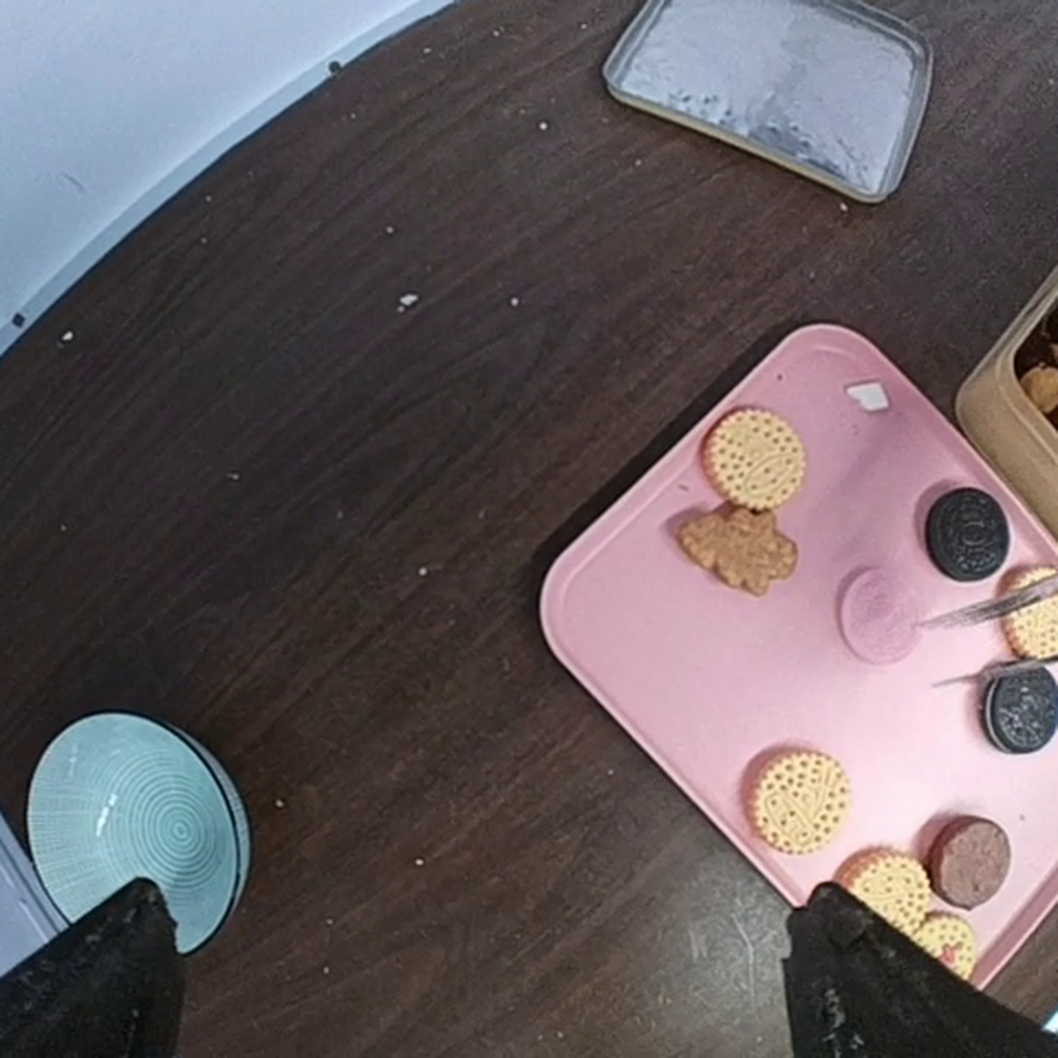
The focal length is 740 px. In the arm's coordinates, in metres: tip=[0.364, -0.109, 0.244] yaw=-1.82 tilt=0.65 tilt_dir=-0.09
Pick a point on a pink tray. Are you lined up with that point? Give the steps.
Pink tray: at (724, 677)
Spot straight below the gripper: (546, 781)
Error right in the picture ≈ 0.081 m
Error up in the picture ≈ 0.044 m
Picture right, in the arm's axes = (cos(yaw), sin(yaw)) = (cos(-1.82), sin(-1.82)) = (-0.247, -0.969)
Picture up, in the arm's axes = (-sin(yaw), cos(yaw)) = (0.969, -0.247)
Move = error right * picture right + error up * picture up = 0.081 * (-0.247, -0.969) + 0.044 * (0.969, -0.247) = (0.023, -0.089) m
Target = tip + move = (0.364, -0.109) + (0.023, -0.089) = (0.387, -0.198) m
Length of the move = sqrt(0.023^2 + (-0.089)^2) = 0.092 m
Lined up (within 0.02 m)? 0.092 >= 0.02, so no
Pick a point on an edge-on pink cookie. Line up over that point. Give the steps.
Edge-on pink cookie: at (880, 611)
Spot straight below the gripper: (546, 781)
Error right in the picture ≈ 0.158 m
Error up in the picture ≈ 0.071 m
Picture right, in the arm's axes = (cos(yaw), sin(yaw)) = (cos(-1.82), sin(-1.82)) = (-0.247, -0.969)
Picture up, in the arm's axes = (-sin(yaw), cos(yaw)) = (0.969, -0.247)
Move = error right * picture right + error up * picture up = 0.158 * (-0.247, -0.969) + 0.071 * (0.969, -0.247) = (0.030, -0.171) m
Target = tip + move = (0.364, -0.109) + (0.030, -0.171) = (0.394, -0.280) m
Length of the move = sqrt(0.030^2 + (-0.171)^2) = 0.174 m
Already lined up (within 0.02 m)? 0.174 >= 0.02, so no
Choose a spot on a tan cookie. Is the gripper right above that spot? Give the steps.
Tan cookie: at (752, 452)
Spot straight below the gripper: (546, 781)
Error right in the picture ≈ 0.098 m
Error up in the picture ≈ 0.146 m
Picture right, in the arm's axes = (cos(yaw), sin(yaw)) = (cos(-1.82), sin(-1.82)) = (-0.247, -0.969)
Picture up, in the arm's axes = (-sin(yaw), cos(yaw)) = (0.969, -0.247)
Move = error right * picture right + error up * picture up = 0.098 * (-0.247, -0.969) + 0.146 * (0.969, -0.247) = (0.117, -0.131) m
Target = tip + move = (0.364, -0.109) + (0.117, -0.131) = (0.481, -0.240) m
Length of the move = sqrt(0.117^2 + (-0.131)^2) = 0.176 m
Lined up (within 0.02 m)? 0.176 >= 0.02, so no
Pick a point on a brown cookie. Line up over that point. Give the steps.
Brown cookie: at (968, 860)
Spot straight below the gripper: (546, 781)
Error right in the picture ≈ 0.200 m
Error up in the picture ≈ -0.049 m
Picture right, in the arm's axes = (cos(yaw), sin(yaw)) = (cos(-1.82), sin(-1.82)) = (-0.247, -0.969)
Picture up, in the arm's axes = (-sin(yaw), cos(yaw)) = (0.969, -0.247)
Move = error right * picture right + error up * picture up = 0.200 * (-0.247, -0.969) + (-0.049) * (0.969, -0.247) = (-0.097, -0.182) m
Target = tip + move = (0.364, -0.109) + (-0.097, -0.182) = (0.267, -0.291) m
Length of the move = sqrt((-0.097)^2 + (-0.182)^2) = 0.206 m
Already lined up (within 0.02 m)? 0.206 >= 0.02, so no
